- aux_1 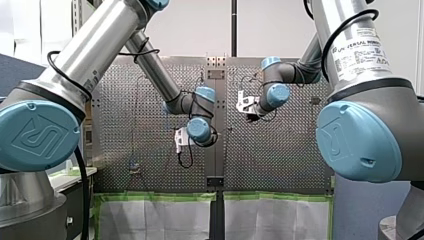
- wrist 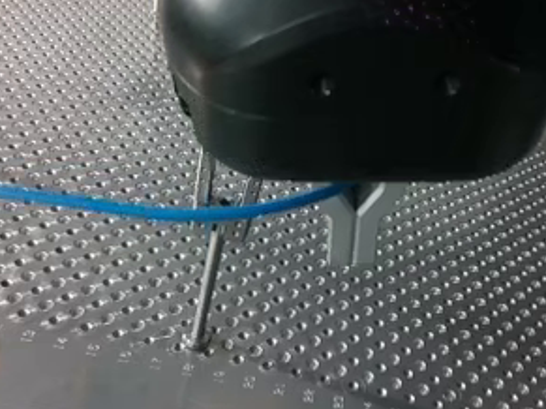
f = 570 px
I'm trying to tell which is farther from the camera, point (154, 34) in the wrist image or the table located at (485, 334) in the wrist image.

point (154, 34) in the wrist image

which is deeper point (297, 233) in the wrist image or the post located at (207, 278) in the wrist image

point (297, 233) in the wrist image

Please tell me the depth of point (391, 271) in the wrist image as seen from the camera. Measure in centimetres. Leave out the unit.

48.0

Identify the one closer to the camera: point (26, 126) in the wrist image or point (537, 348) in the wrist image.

point (537, 348) in the wrist image

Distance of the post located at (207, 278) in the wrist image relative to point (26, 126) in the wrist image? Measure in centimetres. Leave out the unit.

27.4

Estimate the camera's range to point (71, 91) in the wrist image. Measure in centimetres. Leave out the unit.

57.8

